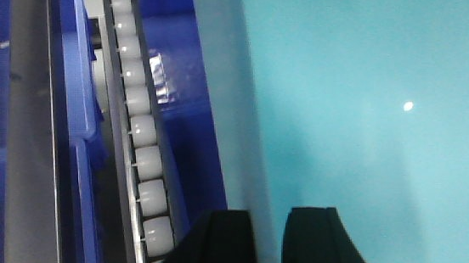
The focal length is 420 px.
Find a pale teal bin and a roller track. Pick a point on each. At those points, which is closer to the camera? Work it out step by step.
Pale teal bin: pixel (382, 143), depth ≈ 21.6 cm
Roller track: pixel (139, 152), depth ≈ 42.0 cm
Depths: 21.6 < 42.0
Closer: pale teal bin
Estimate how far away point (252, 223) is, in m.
0.105
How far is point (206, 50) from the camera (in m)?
0.185
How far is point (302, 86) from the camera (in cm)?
21.8
